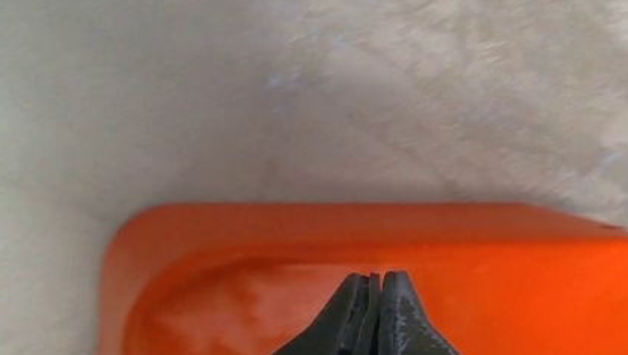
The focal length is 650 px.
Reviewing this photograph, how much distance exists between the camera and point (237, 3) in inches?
8.40

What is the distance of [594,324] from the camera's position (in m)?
0.198

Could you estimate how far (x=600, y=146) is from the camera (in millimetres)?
284

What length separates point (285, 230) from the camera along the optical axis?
181 mm

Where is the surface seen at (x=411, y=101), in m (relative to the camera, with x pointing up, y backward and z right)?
(0.029, -0.243, 0.038)

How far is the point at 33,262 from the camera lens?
20.1 cm

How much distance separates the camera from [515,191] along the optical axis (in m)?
0.268

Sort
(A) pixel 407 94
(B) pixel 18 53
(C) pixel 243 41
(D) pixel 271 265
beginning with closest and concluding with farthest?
1. (D) pixel 271 265
2. (B) pixel 18 53
3. (C) pixel 243 41
4. (A) pixel 407 94

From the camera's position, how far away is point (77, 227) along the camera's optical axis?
0.205 metres

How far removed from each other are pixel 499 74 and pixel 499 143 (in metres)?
0.028

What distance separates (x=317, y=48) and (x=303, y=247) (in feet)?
0.282

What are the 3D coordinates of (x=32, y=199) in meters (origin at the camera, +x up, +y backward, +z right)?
(-0.006, -0.199, -0.079)

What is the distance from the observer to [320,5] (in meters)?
0.224

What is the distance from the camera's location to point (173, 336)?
6.11 inches

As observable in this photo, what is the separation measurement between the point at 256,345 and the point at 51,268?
0.076m

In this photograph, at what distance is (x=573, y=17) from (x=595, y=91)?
0.036m

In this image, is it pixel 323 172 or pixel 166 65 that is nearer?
pixel 166 65

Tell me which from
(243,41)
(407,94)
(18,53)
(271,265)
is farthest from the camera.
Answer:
(407,94)

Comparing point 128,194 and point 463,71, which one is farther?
point 463,71

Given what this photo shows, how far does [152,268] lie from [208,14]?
8.8 cm

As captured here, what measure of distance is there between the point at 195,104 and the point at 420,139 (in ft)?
0.280

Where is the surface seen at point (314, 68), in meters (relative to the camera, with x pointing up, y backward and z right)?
(0.038, -0.226, 0.001)

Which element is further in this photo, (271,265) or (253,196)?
(253,196)
